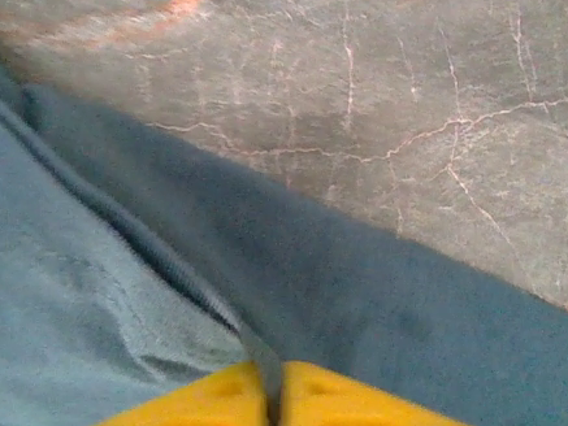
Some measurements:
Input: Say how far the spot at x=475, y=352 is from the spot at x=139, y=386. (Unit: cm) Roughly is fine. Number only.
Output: 9
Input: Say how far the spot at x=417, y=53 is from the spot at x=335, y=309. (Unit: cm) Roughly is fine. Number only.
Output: 7
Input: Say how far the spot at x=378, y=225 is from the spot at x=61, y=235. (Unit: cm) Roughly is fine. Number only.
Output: 9
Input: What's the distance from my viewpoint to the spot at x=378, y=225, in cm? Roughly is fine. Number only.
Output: 14
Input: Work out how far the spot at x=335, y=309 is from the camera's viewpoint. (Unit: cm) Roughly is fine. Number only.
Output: 14
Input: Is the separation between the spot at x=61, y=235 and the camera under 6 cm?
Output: No
